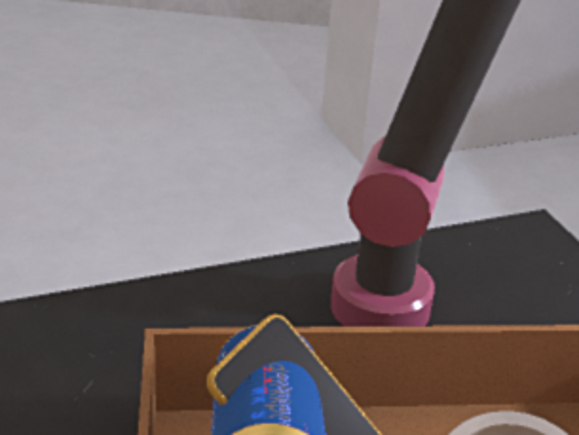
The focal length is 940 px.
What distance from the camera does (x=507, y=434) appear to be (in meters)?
0.550

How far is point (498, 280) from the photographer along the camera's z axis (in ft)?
2.786

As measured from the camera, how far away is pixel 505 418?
1.784 feet

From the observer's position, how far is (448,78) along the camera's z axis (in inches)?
25.58

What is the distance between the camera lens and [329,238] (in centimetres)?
249.6

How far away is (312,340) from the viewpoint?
25.96 inches

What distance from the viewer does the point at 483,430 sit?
54.3cm
